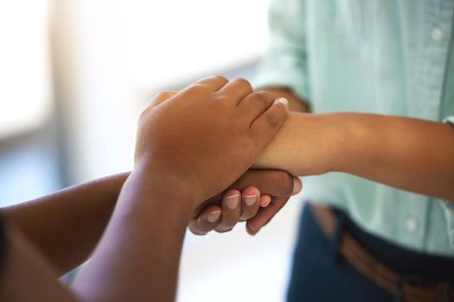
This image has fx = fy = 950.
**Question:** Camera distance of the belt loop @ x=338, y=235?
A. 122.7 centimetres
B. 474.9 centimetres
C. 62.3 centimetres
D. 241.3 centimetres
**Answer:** A

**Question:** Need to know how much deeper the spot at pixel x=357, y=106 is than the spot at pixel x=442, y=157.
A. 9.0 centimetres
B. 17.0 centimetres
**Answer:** B

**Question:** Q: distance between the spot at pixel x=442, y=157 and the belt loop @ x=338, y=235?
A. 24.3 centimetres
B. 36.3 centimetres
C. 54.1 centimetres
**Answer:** A

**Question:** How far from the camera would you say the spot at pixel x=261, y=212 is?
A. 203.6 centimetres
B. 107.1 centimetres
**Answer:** B

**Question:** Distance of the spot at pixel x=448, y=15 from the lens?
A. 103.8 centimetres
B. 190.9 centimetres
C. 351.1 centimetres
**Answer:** A

